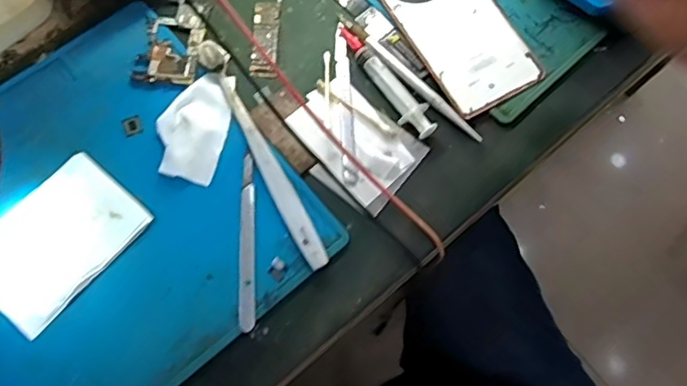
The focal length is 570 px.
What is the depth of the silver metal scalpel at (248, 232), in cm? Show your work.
Edge pixels: (246, 153), (246, 332)
True size parallel to the image plane ~ 12.0 cm
Apparent size = 332 - 153 = 179 px
Depth = focal length * true size / apparent size = 570 * 12.0 / 179 = 38.2 cm
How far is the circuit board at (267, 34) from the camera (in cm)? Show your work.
Edge pixels: (268, 1), (261, 78)
True size parallel to the image plane ~ 5.8 cm
Apparent size = sqrt((268 - 261)**2 + (78 - 1)**2) = 77 px
Depth = focal length * true size / apparent size = 570 * 5.8 / 77 = 42.9 cm
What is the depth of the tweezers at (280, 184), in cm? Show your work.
Edge pixels: (220, 73), (321, 267)
True size parallel to the image plane ~ 15.1 cm
Apparent size = sqrt((321 - 220)**2 + (267 - 73)**2) = 219 px
Depth = focal length * true size / apparent size = 570 * 15.1 / 219 = 39.3 cm
